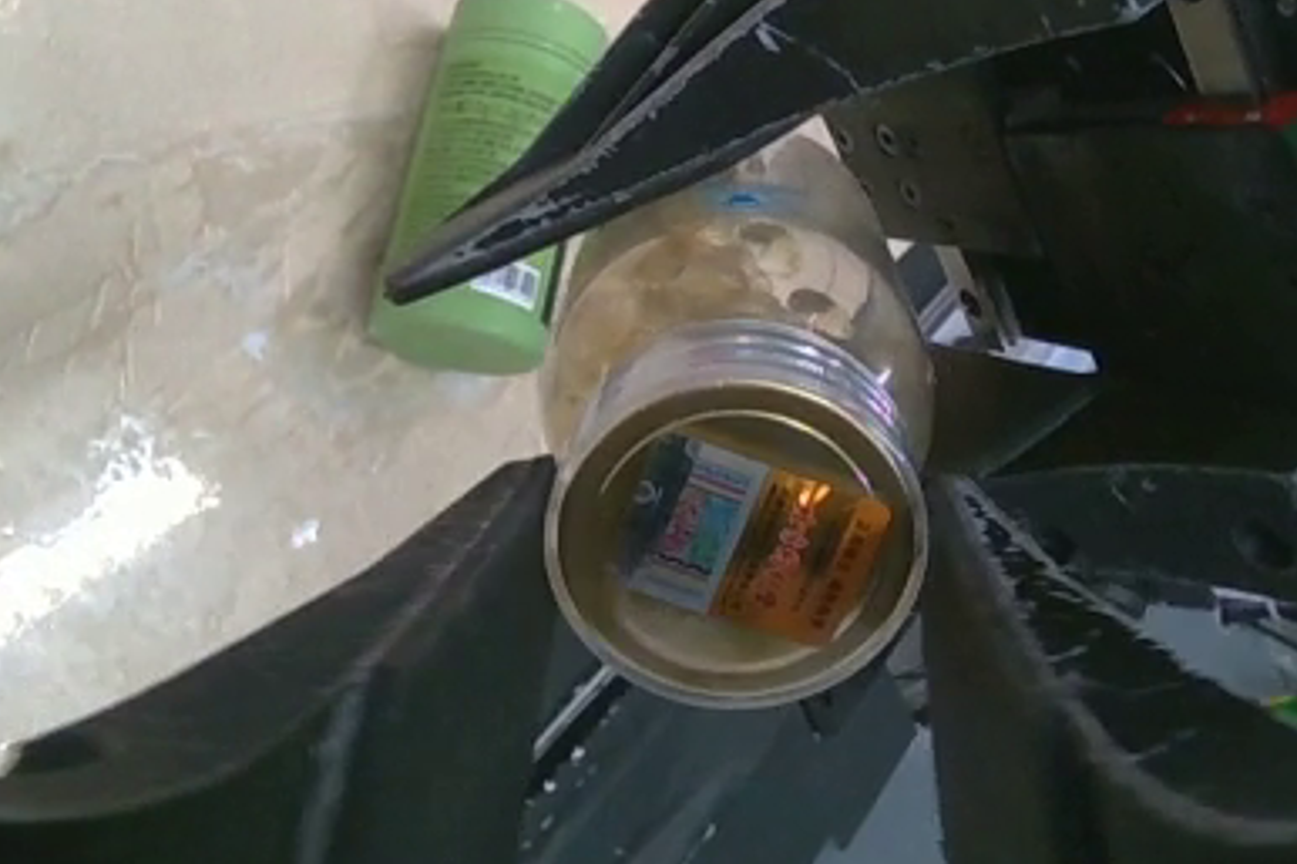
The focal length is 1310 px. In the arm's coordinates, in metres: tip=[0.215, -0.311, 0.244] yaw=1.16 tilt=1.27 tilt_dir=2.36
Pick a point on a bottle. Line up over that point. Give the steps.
Bottle: at (737, 391)
Spot straight below the gripper: (735, 492)
Offset right in the image ≈ -0.018 m
Offset up in the image ≈ 0.008 m
Image right, in the arm's axes = (cos(yaw), sin(yaw)) = (cos(1.16), sin(1.16)) = (0.399, 0.917)
Image up, in the arm's axes = (-sin(yaw), cos(yaw)) = (-0.917, 0.399)
Move = offset right × image right + offset up × image up = -0.018 × (0.399, 0.917) + 0.008 × (-0.917, 0.399) = (-0.015, -0.013) m
Target = tip + move = (0.215, -0.311) + (-0.015, -0.013) = (0.200, -0.324) m
Length of the move = √((-0.015)² + (-0.013)²) = 0.01985 m
Lined up before the move (within 0.02 m)? 0.01985 < 0.02, so yes
